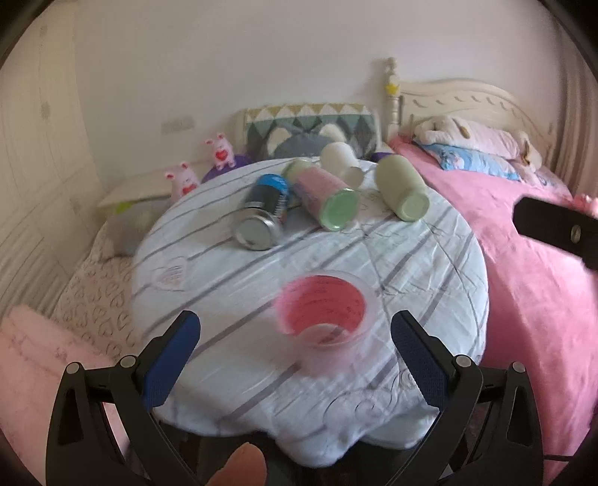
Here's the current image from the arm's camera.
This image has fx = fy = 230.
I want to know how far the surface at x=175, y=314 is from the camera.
22 cm from the camera.
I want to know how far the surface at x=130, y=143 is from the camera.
127 cm from the camera.
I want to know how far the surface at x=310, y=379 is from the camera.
16 cm from the camera.
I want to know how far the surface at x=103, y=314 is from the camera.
69 cm from the camera.
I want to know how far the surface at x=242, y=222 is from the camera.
26 cm from the camera.
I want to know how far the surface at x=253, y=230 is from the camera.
27 cm from the camera.
